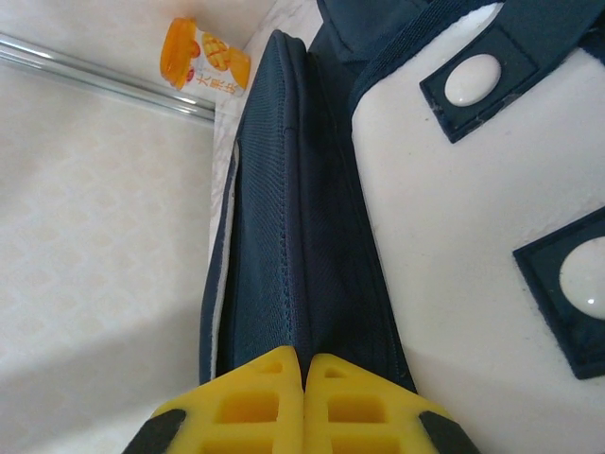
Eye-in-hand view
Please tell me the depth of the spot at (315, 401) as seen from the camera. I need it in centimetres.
That's 6.8 cm.
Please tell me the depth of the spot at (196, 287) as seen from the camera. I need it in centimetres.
That's 65.5 cm.
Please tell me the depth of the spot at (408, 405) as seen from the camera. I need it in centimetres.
That's 6.6 cm.
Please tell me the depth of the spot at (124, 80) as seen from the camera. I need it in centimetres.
That's 63.7 cm.
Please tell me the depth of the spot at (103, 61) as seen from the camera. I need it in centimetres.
That's 59.1 cm.
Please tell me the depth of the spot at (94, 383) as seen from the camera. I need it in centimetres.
That's 53.6 cm.
